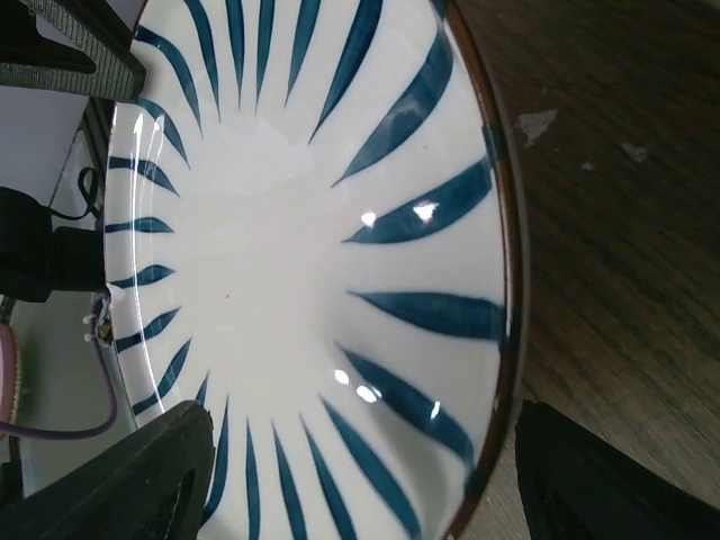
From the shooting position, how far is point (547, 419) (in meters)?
0.082

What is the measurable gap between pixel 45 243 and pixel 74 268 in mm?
33

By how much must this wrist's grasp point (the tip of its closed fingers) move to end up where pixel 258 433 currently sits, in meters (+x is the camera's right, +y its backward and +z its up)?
(-0.036, -0.056, -0.022)

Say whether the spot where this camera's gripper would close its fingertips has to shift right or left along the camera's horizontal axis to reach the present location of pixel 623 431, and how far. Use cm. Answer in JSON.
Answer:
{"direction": "right", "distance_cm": 9.6}

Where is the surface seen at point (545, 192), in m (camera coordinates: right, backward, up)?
(0.080, -0.186, 0.033)

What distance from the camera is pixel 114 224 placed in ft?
0.665

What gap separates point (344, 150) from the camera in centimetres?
11.6

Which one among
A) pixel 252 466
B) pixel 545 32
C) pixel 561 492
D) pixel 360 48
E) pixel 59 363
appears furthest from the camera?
pixel 59 363

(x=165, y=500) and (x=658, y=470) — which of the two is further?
(x=658, y=470)

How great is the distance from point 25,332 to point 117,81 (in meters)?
0.737

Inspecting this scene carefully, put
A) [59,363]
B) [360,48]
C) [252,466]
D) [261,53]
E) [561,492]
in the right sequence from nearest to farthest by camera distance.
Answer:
[561,492], [360,48], [261,53], [252,466], [59,363]

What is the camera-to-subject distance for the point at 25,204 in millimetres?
378

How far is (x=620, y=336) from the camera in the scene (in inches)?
6.41

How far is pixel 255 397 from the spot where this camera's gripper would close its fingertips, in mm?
69

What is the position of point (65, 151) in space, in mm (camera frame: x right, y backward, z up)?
(-439, -653, 178)

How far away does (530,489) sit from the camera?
87 millimetres

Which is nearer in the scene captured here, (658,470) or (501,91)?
(658,470)

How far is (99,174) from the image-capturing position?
0.551m

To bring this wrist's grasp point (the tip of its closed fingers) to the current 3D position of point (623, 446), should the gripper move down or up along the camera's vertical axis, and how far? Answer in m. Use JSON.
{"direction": "down", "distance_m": 0.030}

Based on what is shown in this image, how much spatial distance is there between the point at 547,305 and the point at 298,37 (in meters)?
0.138

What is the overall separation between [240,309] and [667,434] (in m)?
0.157

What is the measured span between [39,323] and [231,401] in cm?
67.9

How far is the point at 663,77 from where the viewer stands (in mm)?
160

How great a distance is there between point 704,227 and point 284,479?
16.5 cm

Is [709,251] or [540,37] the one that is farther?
[540,37]

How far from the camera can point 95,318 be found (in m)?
0.499

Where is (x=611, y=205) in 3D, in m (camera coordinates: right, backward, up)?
(0.098, -0.169, 0.025)
